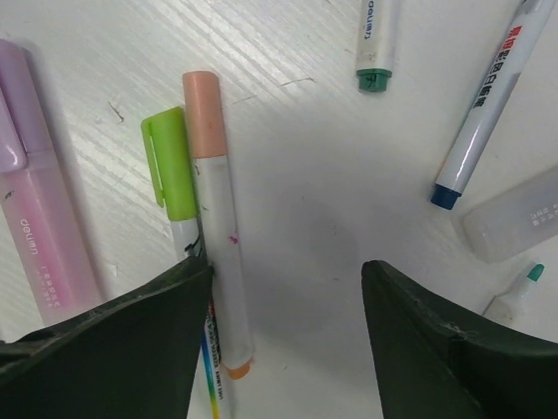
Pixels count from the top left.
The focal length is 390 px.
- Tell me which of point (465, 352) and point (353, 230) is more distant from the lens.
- point (353, 230)
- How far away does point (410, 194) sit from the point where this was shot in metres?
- about 0.154 metres
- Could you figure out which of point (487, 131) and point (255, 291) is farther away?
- point (255, 291)
